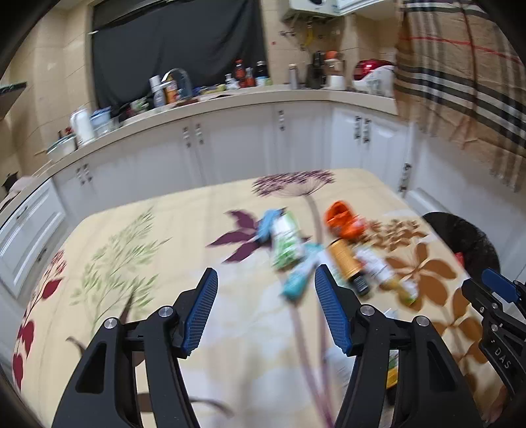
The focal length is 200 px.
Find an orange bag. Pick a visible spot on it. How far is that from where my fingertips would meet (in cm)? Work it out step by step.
Where the fingertips would meet: pixel (265, 273), depth ≈ 13.1 cm
Orange bag: pixel (347, 226), depth ≈ 24.6 cm
Ahead = object depth − fingertip depth = 24.6 − 13.1 = 11.5 cm
Right of the fingertips ≈ 10.6 cm
Down from the fingertips ≈ -2.8 cm
Total distance = √(ahead² + right² + down²) = √(11.5² + 10.6² + (-2.8)²) = 15.9 cm
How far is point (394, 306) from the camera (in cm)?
17.0
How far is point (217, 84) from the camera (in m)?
1.29
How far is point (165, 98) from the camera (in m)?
1.24
